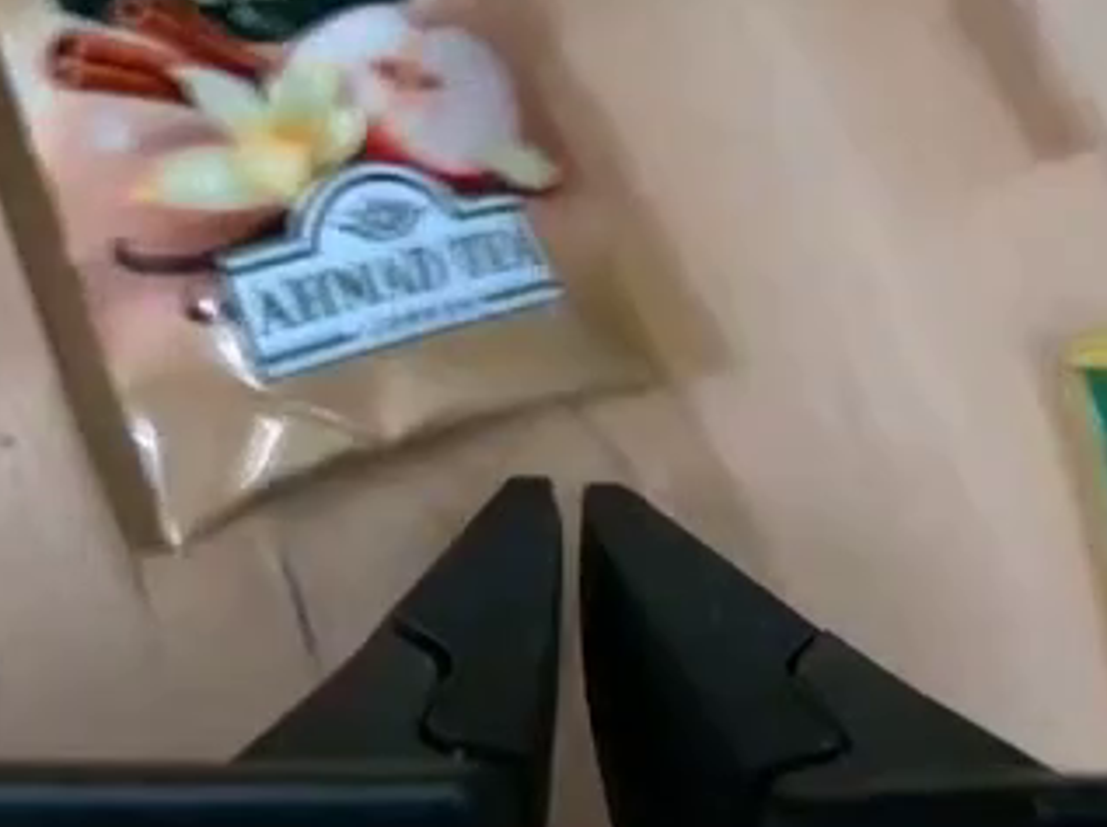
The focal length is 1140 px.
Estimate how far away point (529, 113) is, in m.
0.124
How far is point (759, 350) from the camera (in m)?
0.128
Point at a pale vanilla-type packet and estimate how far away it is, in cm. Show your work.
Position in the image: (274, 148)
Opposite edges: (6, 200), (492, 24)
Size in pixels = √((492 − 6)² + (200 − 24)²) = 517 px
Actual size ≈ 5.5 cm
Distance from the camera = focal length × actual size / size in pixels = 1140 × 5.5 / 517 = 12.1 cm
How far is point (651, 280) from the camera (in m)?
0.126
